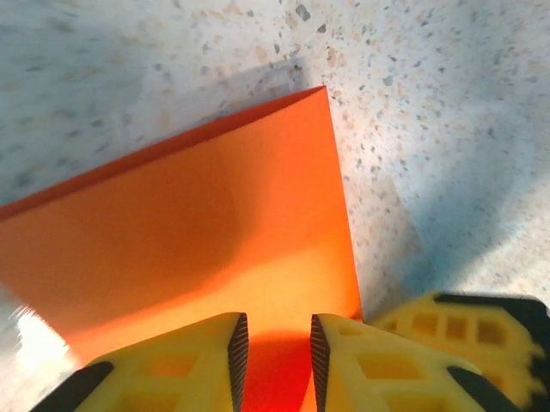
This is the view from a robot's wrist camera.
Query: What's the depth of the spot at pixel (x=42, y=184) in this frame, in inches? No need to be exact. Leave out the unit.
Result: 3
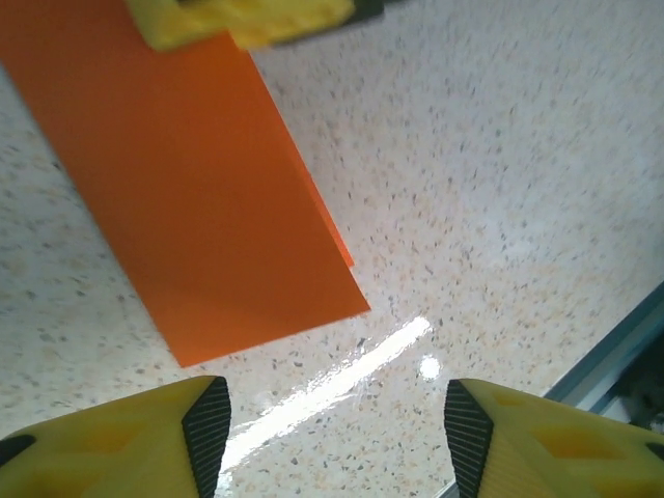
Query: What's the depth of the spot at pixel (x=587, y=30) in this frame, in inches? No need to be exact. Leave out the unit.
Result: 11
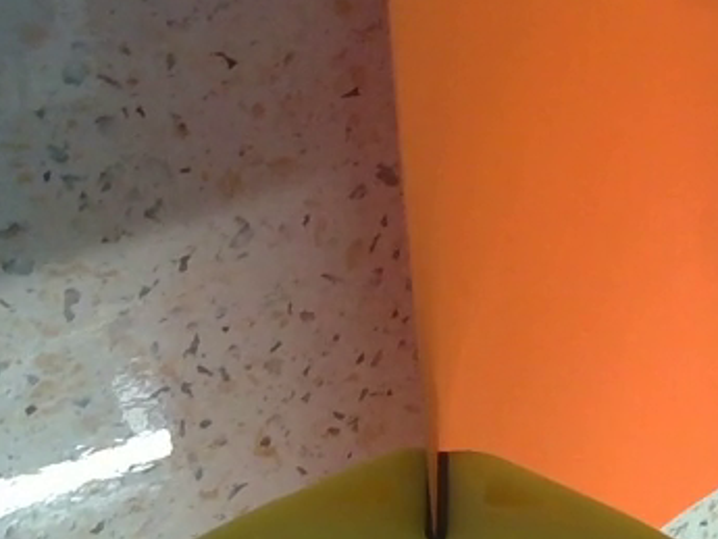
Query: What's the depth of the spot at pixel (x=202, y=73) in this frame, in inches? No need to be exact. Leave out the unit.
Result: 5
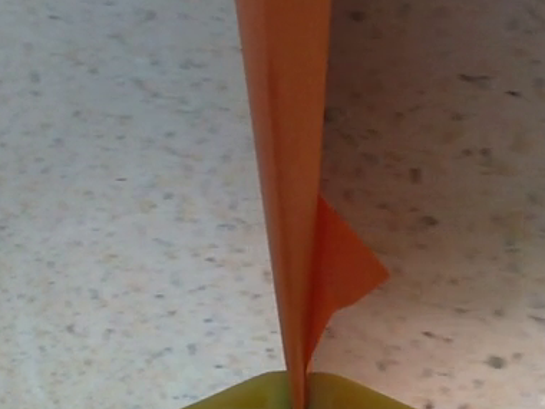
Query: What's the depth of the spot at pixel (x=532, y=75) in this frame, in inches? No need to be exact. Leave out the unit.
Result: 5
